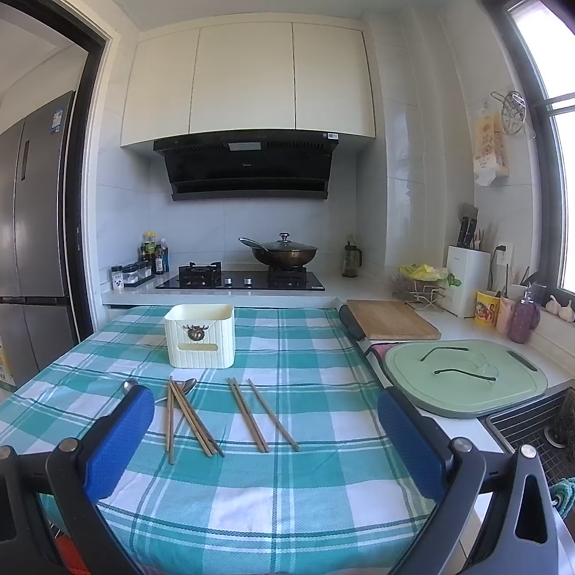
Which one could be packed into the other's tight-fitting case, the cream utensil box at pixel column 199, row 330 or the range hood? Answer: The cream utensil box.
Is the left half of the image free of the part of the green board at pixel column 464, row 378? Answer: Yes.
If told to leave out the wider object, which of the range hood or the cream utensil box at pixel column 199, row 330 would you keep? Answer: The cream utensil box.
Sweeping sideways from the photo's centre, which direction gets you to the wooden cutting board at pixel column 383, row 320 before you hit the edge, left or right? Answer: Right.
